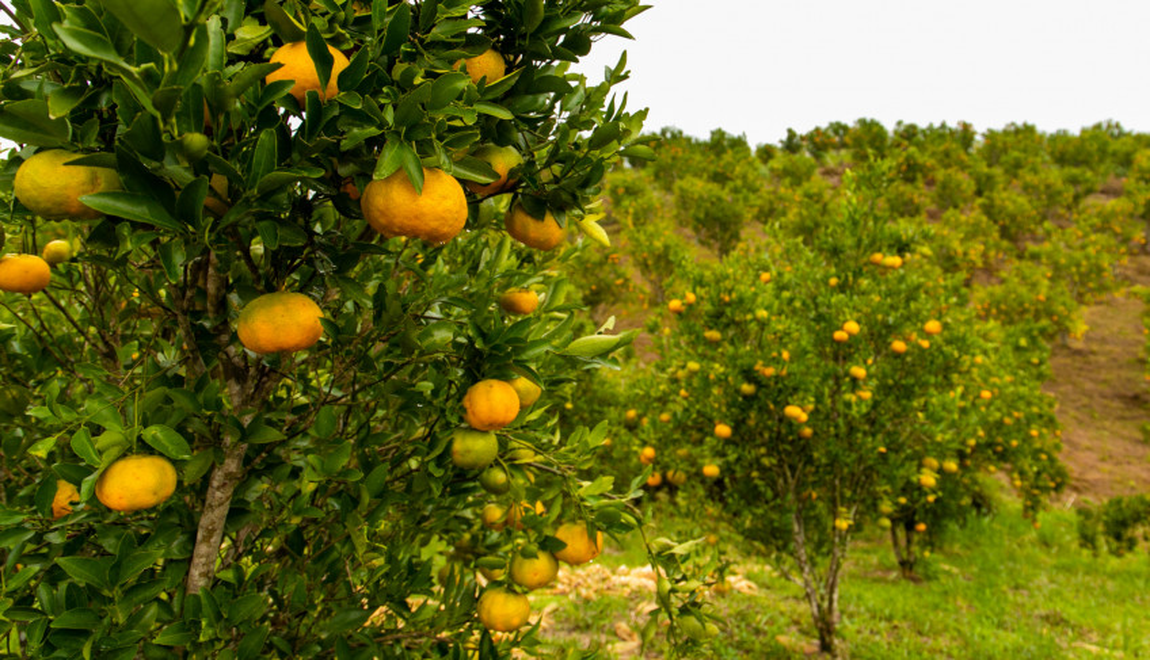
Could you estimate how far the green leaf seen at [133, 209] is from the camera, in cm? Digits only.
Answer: 52.4
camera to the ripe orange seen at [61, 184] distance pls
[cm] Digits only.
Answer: 53.7
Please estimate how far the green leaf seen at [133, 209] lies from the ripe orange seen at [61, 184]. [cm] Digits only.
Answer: 6.2
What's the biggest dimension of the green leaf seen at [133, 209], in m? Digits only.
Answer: 0.073
